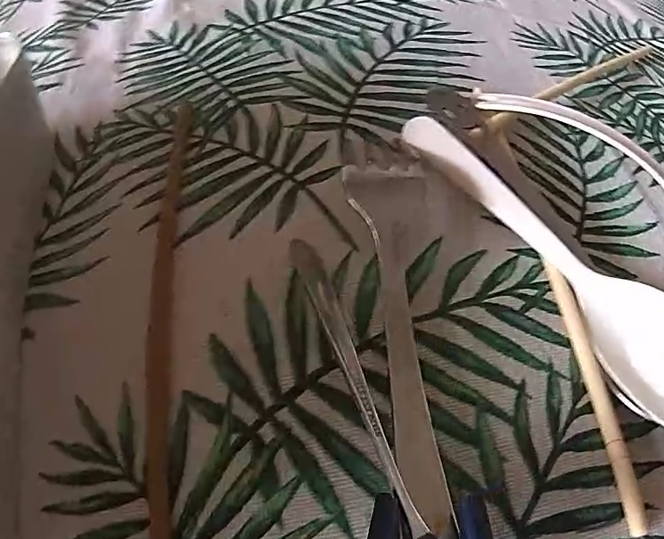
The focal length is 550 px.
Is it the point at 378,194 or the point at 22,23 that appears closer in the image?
the point at 378,194

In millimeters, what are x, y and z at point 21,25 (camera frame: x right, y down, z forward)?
(-209, -169, 296)

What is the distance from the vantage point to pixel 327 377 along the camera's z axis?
0.149 m

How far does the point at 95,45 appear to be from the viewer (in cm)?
26.4

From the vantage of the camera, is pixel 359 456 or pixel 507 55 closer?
pixel 359 456

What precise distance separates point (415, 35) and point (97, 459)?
0.792 feet

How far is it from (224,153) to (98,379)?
9.7cm

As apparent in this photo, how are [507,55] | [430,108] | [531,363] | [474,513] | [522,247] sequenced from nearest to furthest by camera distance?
[474,513] → [531,363] → [522,247] → [430,108] → [507,55]

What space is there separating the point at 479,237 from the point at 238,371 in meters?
0.091

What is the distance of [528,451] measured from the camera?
0.136 m

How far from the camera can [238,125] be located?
21.6cm

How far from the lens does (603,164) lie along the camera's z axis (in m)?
0.213

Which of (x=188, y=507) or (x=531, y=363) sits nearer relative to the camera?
(x=188, y=507)

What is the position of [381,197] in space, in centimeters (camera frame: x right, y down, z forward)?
(1.7, -2.6, 19.2)

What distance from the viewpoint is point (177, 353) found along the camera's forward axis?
0.153 meters

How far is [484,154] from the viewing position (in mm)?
193

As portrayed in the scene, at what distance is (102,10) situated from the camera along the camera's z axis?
29.4 cm

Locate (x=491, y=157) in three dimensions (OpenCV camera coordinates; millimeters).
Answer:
(57, -43, 193)

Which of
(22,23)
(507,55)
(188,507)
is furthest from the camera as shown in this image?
(22,23)

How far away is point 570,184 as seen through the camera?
0.204 m

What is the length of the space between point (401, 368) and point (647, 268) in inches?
4.11

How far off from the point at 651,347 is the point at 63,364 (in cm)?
17.6

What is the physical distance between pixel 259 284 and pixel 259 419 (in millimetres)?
44
